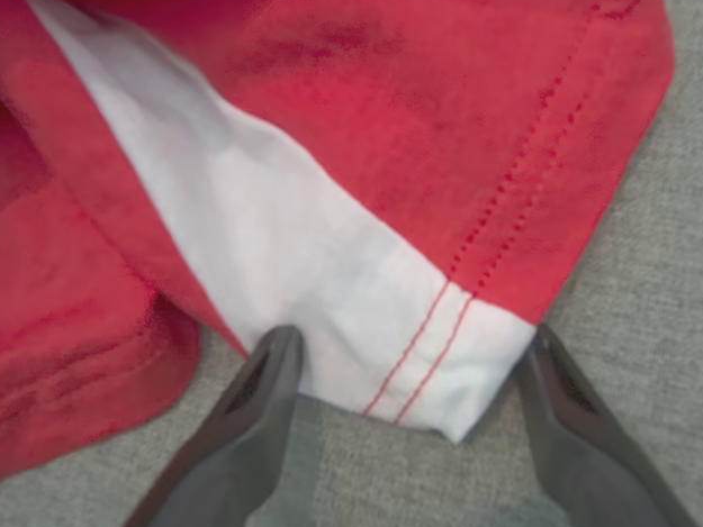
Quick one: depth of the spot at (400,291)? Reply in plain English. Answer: The spot at (400,291) is at a depth of 9 centimetres.
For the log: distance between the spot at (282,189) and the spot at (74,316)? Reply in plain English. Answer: Between the spot at (282,189) and the spot at (74,316), the distance is 5 centimetres.
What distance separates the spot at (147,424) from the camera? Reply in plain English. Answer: Seen from the camera, the spot at (147,424) lies at a depth of 11 centimetres.
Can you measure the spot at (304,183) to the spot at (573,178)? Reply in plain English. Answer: Measured point to point, the spot at (304,183) and the spot at (573,178) are 5 centimetres apart.
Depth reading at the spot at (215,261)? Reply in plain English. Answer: The picture puts the spot at (215,261) at a depth of 10 centimetres.
